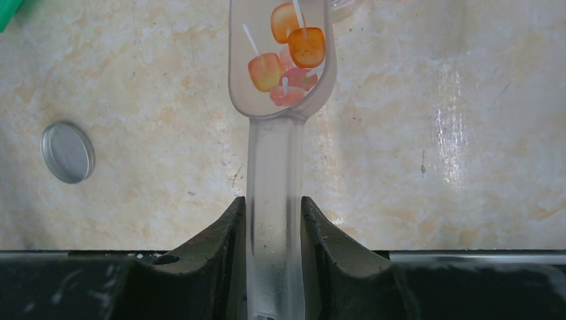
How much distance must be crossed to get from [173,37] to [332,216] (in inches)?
10.28

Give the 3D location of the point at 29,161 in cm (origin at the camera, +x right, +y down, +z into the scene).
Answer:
(-38.3, -0.1, 43.0)

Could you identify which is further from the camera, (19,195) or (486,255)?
(19,195)

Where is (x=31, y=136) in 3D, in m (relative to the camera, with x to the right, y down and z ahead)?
(-0.367, -0.038, 0.416)

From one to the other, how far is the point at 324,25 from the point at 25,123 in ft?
1.56

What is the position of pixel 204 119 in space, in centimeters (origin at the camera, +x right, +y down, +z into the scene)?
(-8.9, -4.9, 32.7)

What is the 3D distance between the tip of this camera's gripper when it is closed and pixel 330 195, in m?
0.17

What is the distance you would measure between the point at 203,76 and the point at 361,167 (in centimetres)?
19.5

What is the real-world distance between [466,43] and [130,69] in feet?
1.15

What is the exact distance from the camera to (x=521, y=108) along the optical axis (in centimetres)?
23.9

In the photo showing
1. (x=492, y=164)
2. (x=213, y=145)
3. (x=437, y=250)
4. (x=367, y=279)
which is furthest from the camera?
(x=213, y=145)

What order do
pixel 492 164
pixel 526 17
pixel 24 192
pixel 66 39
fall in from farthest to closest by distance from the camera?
pixel 24 192 > pixel 66 39 > pixel 492 164 > pixel 526 17

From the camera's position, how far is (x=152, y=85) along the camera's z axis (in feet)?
1.10

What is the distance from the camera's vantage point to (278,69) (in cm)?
14.1

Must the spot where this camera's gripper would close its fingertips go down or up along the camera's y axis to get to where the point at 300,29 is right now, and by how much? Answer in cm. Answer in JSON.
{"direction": "up", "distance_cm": 8.7}

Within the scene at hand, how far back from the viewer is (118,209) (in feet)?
1.31

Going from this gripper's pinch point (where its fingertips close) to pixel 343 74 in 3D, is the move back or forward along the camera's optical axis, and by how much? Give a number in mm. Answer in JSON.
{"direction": "forward", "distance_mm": 124}

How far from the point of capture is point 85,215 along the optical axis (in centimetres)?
42.3

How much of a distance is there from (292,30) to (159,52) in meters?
0.24

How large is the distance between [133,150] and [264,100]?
0.29m

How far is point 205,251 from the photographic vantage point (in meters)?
0.08

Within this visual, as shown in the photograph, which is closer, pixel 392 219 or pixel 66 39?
pixel 392 219

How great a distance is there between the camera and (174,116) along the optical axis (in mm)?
338

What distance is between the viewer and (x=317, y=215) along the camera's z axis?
0.11 m

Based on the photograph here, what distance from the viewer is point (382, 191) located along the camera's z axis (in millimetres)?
289

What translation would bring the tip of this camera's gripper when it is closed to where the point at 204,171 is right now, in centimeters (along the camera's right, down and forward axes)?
(-9.0, -1.0, 19.5)

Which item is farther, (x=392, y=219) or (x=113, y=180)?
(x=113, y=180)
